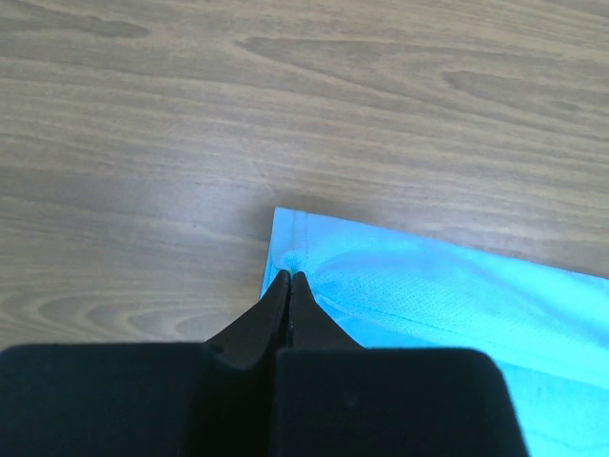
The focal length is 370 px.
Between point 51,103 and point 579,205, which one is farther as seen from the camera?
point 579,205

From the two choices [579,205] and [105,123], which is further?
[579,205]

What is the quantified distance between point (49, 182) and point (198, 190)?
0.08m

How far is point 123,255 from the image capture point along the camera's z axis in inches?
8.34

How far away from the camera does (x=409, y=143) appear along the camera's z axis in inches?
8.70

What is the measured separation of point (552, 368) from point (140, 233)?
0.870ft

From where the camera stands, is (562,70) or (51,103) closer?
(51,103)

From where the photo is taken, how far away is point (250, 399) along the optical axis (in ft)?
0.16

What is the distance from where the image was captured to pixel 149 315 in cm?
21.4

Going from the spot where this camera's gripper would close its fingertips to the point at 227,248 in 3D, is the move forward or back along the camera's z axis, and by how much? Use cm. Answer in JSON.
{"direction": "forward", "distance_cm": 6.7}

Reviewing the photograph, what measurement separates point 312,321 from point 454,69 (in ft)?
0.64

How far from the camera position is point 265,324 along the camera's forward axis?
0.298 ft

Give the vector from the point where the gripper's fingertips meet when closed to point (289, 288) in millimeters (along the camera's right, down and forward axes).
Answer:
(1, 0, -25)

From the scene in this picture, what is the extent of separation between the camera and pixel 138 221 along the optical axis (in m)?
0.21

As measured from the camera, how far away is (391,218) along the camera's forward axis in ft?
0.73

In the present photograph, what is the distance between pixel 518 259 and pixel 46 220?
0.918 ft

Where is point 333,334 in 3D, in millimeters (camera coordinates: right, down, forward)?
(6, 23, 84)

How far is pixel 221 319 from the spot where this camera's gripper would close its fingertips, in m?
0.09

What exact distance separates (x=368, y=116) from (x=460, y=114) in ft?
0.18

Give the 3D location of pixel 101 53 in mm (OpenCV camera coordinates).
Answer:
(-116, -101, 207)

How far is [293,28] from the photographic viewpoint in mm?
214

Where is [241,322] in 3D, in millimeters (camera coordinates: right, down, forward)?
(-16, 22, 93)

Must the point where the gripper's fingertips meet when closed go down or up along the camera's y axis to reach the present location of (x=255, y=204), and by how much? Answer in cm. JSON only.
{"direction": "up", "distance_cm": 3.5}

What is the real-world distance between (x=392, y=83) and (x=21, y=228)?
228 mm

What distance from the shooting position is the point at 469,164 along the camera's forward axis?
224 millimetres
